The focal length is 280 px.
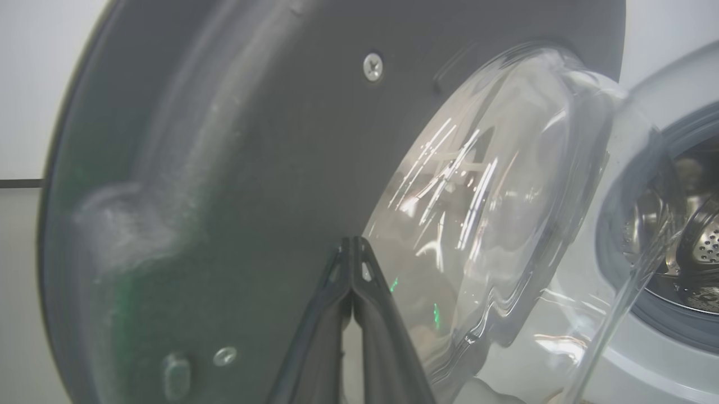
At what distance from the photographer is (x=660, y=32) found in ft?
0.819

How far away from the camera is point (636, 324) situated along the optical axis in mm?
362

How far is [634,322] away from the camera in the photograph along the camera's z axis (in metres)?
0.364
